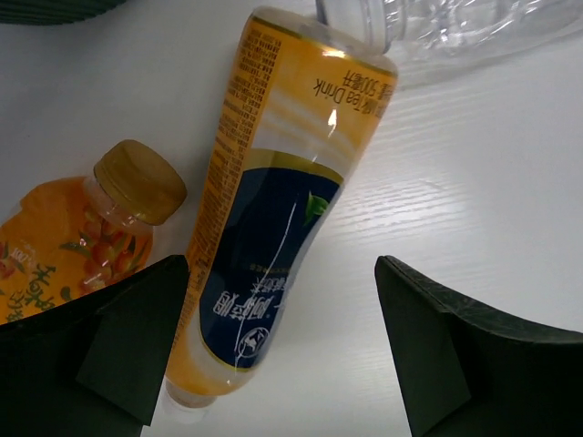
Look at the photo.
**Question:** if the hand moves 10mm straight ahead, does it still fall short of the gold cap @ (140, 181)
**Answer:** Yes

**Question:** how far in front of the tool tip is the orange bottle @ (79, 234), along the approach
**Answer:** Looks like 11mm.

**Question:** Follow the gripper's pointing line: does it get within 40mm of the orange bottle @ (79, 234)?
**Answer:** No

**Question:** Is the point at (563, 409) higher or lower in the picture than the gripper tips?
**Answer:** In the picture, the point at (563, 409) appears lower than the gripper tips.

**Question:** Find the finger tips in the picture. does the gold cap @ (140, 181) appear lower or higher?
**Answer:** In the picture, the gold cap @ (140, 181) appears higher than the finger tips.

